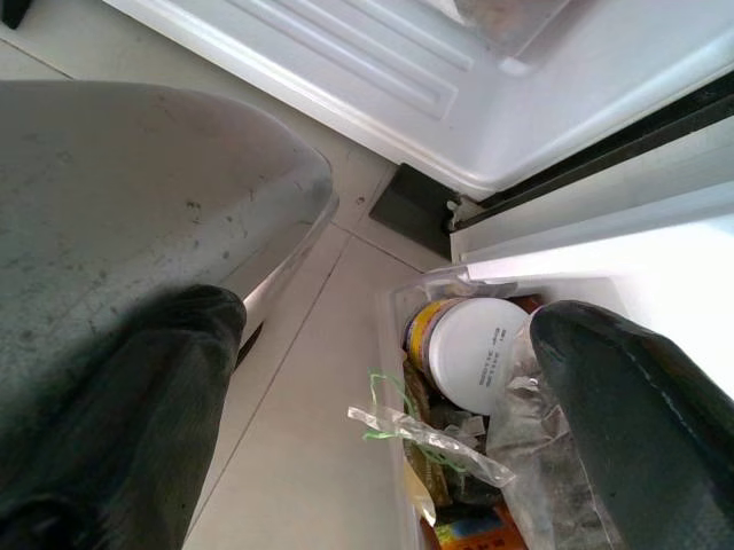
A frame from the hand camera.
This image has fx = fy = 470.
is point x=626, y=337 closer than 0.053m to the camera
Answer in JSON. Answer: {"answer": false}
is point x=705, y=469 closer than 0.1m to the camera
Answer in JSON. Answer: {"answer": true}
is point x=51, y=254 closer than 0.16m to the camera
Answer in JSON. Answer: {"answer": true}
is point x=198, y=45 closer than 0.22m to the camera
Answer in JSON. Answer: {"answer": false}
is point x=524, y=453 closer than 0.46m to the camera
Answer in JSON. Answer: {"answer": true}
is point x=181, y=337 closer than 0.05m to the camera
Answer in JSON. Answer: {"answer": false}
